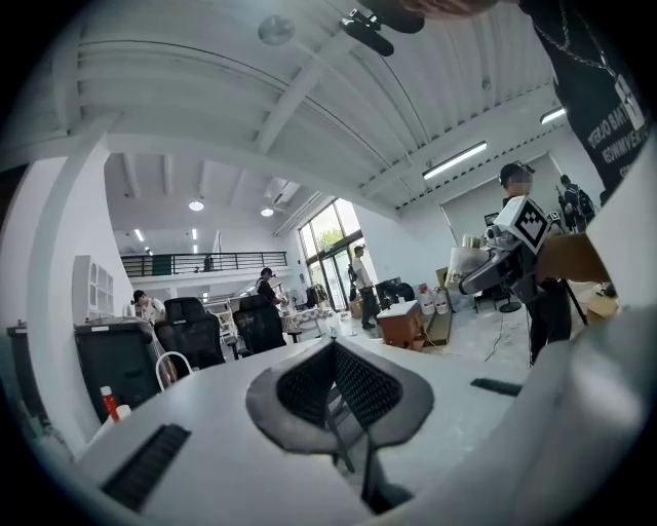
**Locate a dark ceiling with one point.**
Not in view

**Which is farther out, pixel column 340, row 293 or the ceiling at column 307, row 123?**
pixel column 340, row 293

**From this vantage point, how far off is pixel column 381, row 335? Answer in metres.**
2.83

